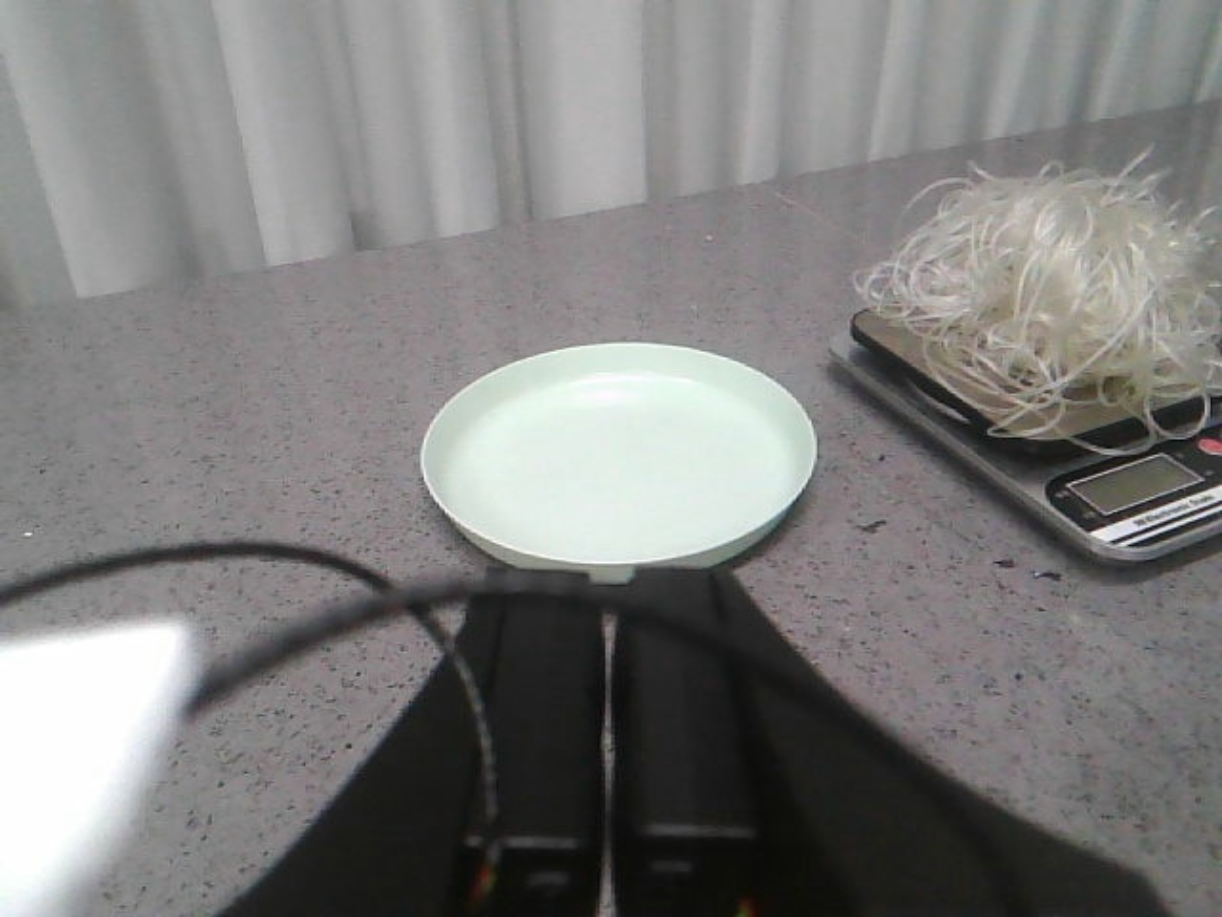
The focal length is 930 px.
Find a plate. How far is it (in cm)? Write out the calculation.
Pixel: (604, 459)
Opposite edges: (422, 461), (814, 461)
Size in pixels = 814 − 422 = 392 px
Actual size ≈ 17.9 cm
Depth = focal length × actual size / size in pixels = 930 × 17.9 / 392 = 42.5 cm
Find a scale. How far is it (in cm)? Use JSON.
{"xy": [1135, 507], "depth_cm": 38.1}
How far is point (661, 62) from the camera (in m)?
0.756
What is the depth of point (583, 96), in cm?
73.1
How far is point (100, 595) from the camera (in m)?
0.394
